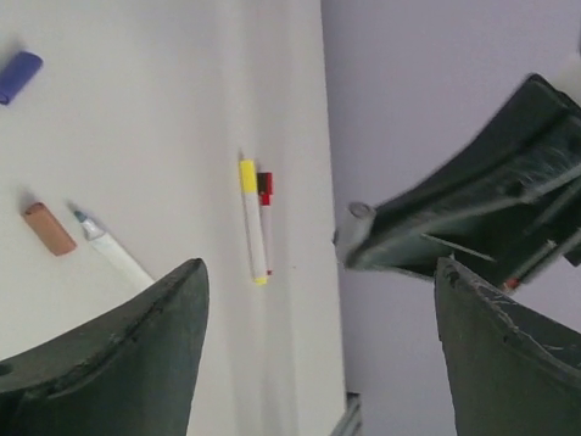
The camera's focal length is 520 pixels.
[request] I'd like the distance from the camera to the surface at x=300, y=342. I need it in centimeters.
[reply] roughly 62.4cm
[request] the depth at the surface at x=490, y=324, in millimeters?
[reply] roughly 96mm
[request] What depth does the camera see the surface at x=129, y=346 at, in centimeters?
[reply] roughly 9.1cm
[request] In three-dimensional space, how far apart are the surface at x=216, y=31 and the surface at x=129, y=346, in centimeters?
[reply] roughly 42.3cm
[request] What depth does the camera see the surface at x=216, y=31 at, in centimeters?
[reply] roughly 46.8cm
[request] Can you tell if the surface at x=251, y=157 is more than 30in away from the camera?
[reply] no
